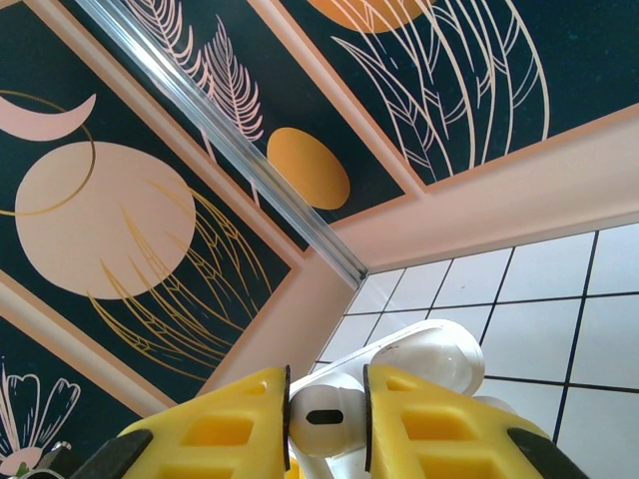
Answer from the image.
Q: Out of point (311, 419) and point (559, 356), which one is the farther away? Answer in a sentence.
A: Point (559, 356) sits farther back.
Q: What's the depth of point (544, 133) in this frame (cm)? Answer in a sentence.
A: Its depth is about 44.2 cm.
Q: Distance from point (559, 356) to point (311, 419) (cm)? Answer in a sentence.
A: The distance is about 37.2 cm.
Q: Work out how far point (409, 213) is from the camera's viewpoint. (in cm) Tell me briefly.
A: Around 65.1 cm.
Q: How far back from the lens is point (177, 216) (cm)? Answer in a sentence.
A: The depth is 67.2 cm.
